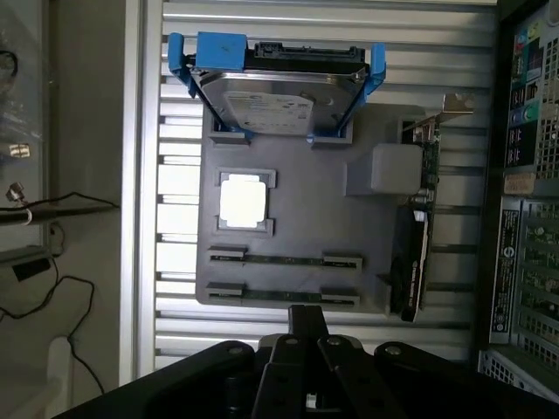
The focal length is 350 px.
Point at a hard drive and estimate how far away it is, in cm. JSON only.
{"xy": [277, 104], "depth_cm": 23.4}
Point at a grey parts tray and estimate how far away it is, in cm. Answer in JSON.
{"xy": [349, 218], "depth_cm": 33.6}
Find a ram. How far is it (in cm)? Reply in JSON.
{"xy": [281, 298], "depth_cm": 33.7}
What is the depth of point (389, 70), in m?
0.34
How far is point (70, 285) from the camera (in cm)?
119.6
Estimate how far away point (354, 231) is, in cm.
33.6
